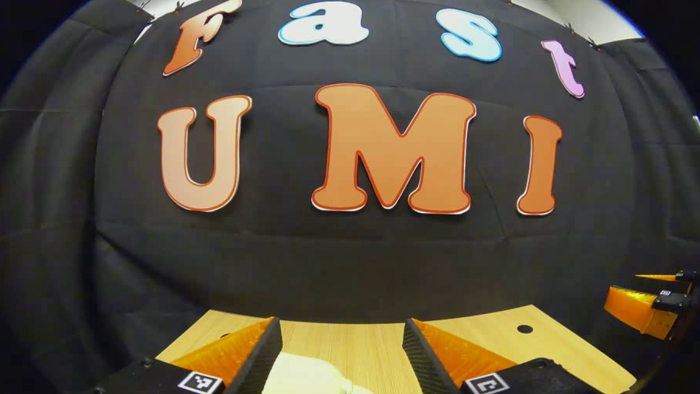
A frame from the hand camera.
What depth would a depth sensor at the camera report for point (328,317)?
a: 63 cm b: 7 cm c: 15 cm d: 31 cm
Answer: a
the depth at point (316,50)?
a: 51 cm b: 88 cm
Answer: a
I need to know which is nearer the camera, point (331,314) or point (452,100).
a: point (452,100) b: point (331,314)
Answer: a
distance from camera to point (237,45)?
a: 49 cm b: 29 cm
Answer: a
